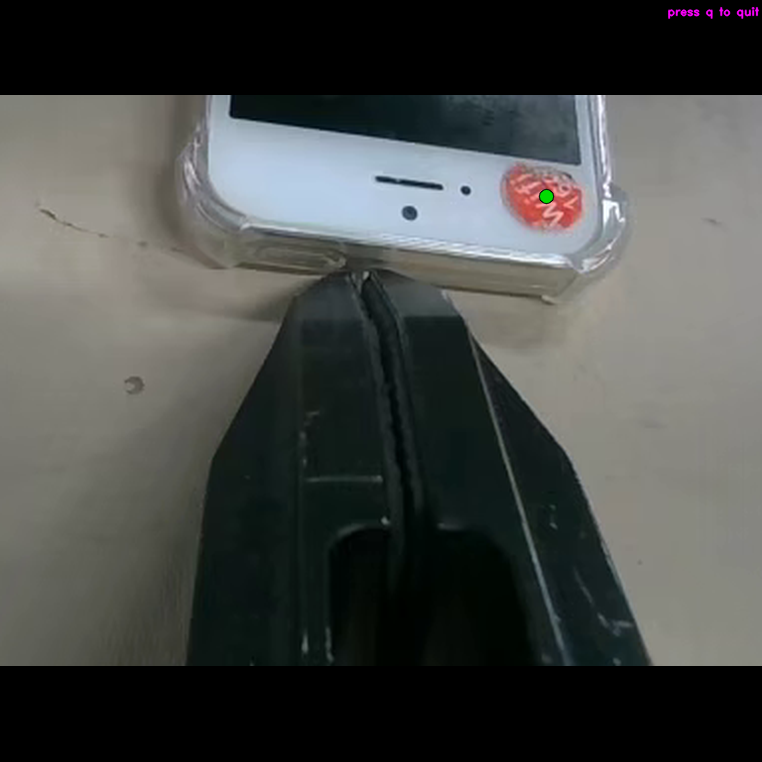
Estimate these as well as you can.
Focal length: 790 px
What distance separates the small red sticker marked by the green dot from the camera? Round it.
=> The depth is 11 cm.
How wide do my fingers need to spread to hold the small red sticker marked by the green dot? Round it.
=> Around 1 cm across.
